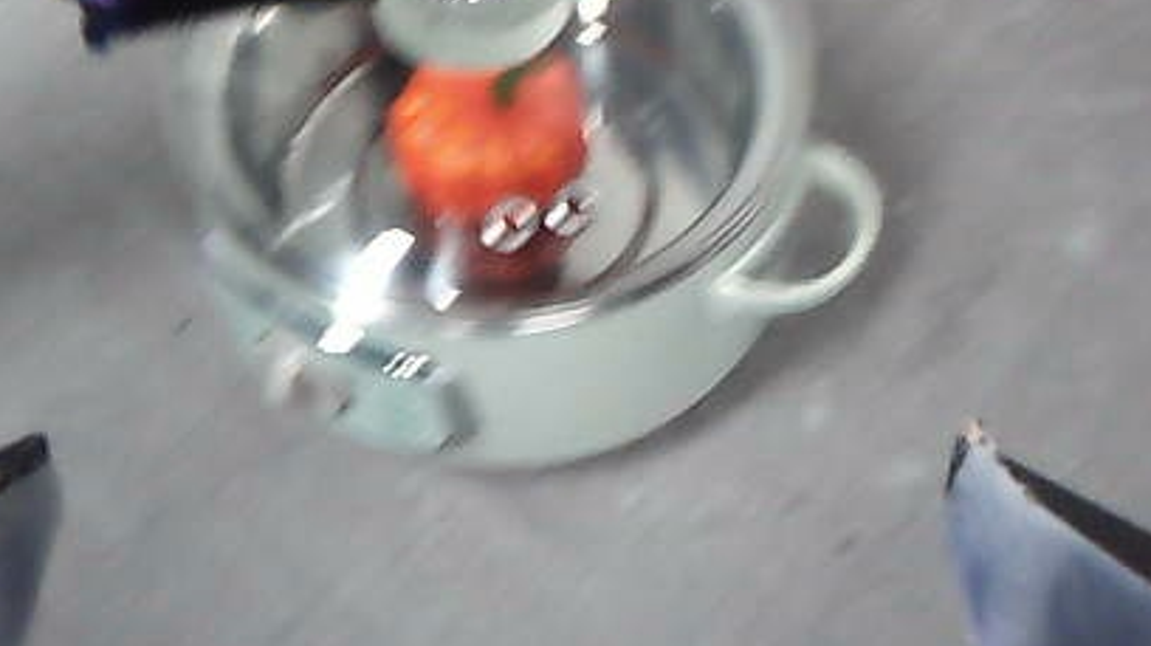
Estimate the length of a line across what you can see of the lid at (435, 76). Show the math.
True size: about 23.6 cm
Opposite edges: (180, 84), (809, 65)
Size in the image = sqrt((809 - 180)^2 + (84 - 65)^2) = 629 px
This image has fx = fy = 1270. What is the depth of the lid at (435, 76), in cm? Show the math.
Distance from the camera = focal length * true size / size in the image = 1270 * 23.6 / 629 = 47.7 cm
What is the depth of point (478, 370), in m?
0.43
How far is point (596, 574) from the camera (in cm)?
50.2
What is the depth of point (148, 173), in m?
0.62
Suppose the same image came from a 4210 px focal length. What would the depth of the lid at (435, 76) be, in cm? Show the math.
Distance from the camera = focal length * true size / size in the image = 4210 * 23.6 / 629 = 158.0 cm
